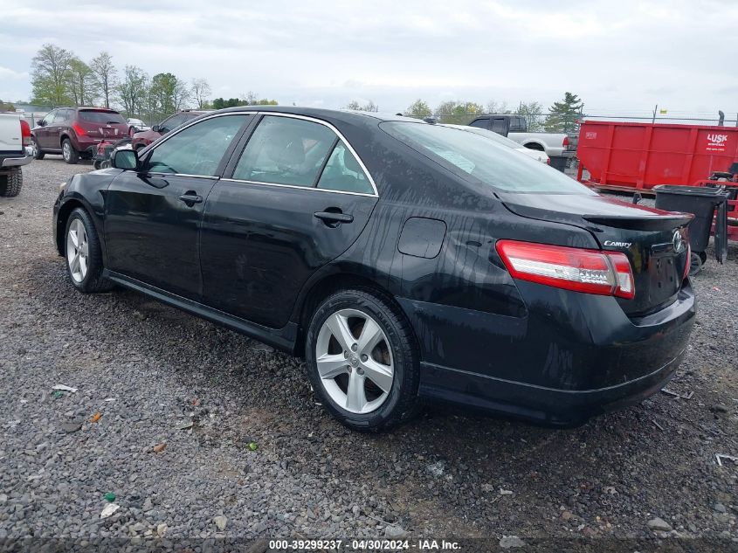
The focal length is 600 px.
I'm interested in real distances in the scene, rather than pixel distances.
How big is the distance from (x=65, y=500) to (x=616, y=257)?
2.44 metres

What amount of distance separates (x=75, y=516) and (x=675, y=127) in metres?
14.2

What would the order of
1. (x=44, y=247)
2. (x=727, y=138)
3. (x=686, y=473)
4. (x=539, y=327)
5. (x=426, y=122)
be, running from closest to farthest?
(x=539, y=327), (x=686, y=473), (x=426, y=122), (x=44, y=247), (x=727, y=138)

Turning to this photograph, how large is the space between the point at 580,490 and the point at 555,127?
25.7m

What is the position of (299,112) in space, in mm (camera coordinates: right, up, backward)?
(-409, 960, -3527)

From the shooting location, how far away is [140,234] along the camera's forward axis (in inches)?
164

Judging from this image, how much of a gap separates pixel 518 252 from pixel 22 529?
2.20 metres

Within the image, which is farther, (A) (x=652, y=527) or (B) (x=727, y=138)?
(B) (x=727, y=138)

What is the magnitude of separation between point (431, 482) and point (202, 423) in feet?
4.06

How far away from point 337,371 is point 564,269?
1.26 meters

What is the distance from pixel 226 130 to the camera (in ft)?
12.7

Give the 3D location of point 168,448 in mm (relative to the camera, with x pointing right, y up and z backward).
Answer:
(-960, -822, -2883)

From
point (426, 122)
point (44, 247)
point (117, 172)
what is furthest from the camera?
point (44, 247)

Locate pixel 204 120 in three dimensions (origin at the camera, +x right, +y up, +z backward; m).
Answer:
(-1.10, 1.05, -4.06)

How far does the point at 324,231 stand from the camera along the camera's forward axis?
3.03 metres

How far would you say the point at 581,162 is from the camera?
15.4 m

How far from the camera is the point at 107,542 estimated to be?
2.25 metres

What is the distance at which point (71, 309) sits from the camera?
4.65m

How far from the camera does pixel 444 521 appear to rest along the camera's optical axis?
248cm

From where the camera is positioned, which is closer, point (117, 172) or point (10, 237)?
point (117, 172)

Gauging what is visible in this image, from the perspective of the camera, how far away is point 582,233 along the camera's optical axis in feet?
7.91

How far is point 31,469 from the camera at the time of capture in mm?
2639
